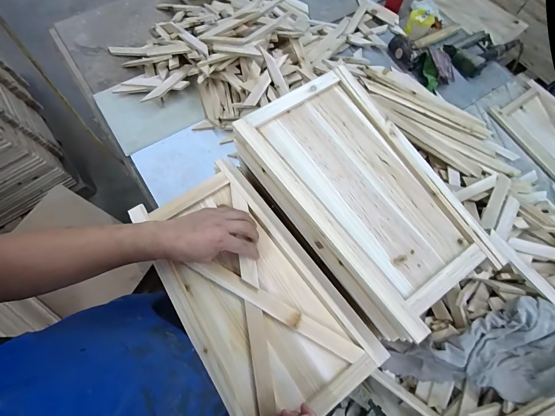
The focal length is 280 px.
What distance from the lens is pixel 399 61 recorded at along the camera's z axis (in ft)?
2.979

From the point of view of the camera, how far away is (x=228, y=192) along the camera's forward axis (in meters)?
0.540

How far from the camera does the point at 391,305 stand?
0.415m

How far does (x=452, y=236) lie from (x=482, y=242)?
0.044 m

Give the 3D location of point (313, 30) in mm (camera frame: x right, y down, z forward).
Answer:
(117, -573, 903)

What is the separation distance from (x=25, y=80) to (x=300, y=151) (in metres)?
1.905

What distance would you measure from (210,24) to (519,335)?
1088 mm

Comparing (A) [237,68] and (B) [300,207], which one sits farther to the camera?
(A) [237,68]

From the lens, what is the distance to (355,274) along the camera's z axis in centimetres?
44.7

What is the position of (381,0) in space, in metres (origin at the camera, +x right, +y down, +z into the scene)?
(0.381, -0.757, 1.020)

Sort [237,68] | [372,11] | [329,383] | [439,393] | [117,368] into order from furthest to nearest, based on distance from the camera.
[372,11] → [237,68] → [439,393] → [329,383] → [117,368]

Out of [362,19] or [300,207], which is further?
[362,19]

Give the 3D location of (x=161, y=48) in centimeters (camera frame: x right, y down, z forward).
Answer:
(-35.2, -48.4, 84.6)

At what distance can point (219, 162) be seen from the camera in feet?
1.763

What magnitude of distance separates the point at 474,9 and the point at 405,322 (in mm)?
1525

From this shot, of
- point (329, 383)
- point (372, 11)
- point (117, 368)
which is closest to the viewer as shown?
point (117, 368)

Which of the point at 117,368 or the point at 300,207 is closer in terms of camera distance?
the point at 117,368

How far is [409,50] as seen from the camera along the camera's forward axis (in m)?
0.880

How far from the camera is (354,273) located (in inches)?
17.62

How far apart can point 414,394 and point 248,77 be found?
87.9cm

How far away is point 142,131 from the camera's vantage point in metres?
0.827

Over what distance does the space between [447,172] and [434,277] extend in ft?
1.459

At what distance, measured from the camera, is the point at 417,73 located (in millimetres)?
917
